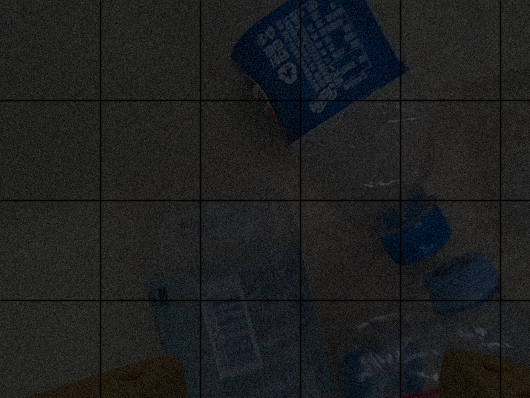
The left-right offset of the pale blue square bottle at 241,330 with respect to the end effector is 2 centimeters to the left.
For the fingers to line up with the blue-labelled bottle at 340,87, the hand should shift 1 centimeter to the right.
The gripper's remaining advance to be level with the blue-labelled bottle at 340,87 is 8 centimeters.
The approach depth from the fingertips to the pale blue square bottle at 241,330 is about 3 centimeters.
